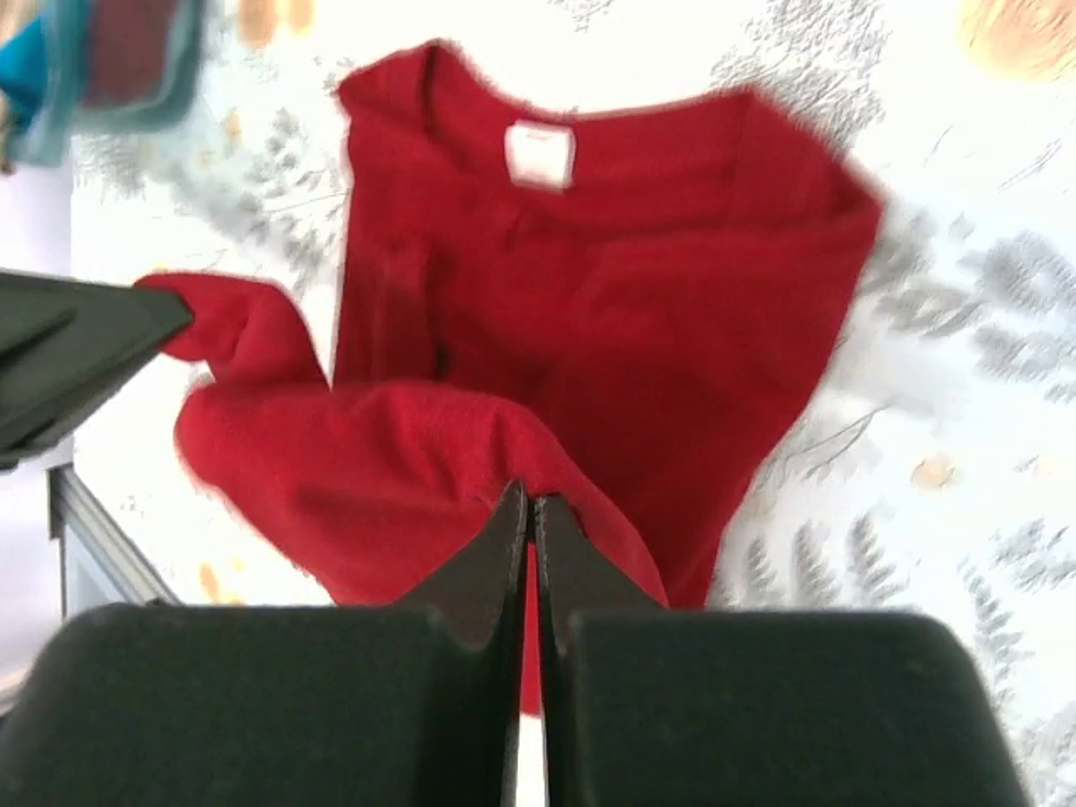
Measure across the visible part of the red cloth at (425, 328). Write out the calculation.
Actual size ≈ 22.3 cm
Endpoints: (179, 292), (814, 385)
Apparent size = sqrt((814 - 179)^2 + (385 - 292)^2) = 642 px
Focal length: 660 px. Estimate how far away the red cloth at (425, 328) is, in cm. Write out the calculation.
Distance = focal length * actual size / apparent size = 660 * 22.3 / 642 = 22.9 cm
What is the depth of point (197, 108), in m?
0.409
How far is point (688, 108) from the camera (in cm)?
22.4
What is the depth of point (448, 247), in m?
0.295
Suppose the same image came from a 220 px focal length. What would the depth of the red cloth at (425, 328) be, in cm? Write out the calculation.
Distance = focal length * actual size / apparent size = 220 * 22.3 / 642 = 7.6 cm
